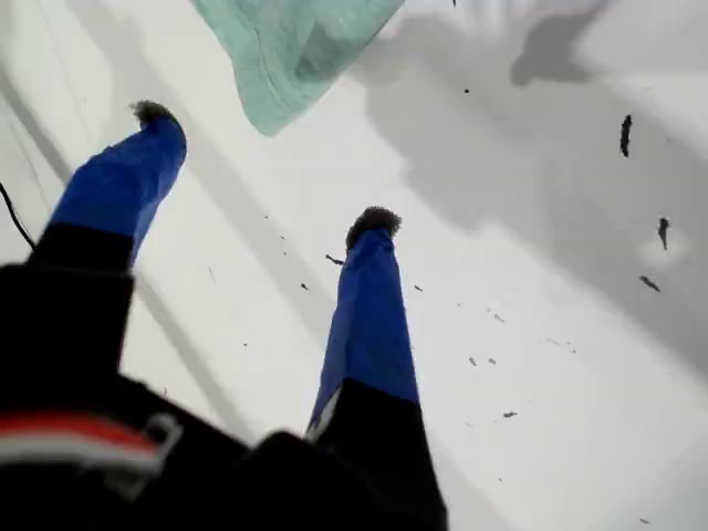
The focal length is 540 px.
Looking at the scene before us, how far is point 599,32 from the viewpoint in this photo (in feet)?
0.424

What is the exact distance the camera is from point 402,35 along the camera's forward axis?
0.162 m

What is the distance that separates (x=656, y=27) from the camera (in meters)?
0.121

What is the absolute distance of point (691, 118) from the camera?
12.4 centimetres

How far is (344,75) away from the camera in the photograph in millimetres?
180

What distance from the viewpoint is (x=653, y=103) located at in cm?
12.8

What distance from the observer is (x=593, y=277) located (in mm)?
158

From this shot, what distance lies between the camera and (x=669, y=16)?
4.67 inches

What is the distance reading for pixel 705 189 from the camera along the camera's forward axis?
0.129 meters
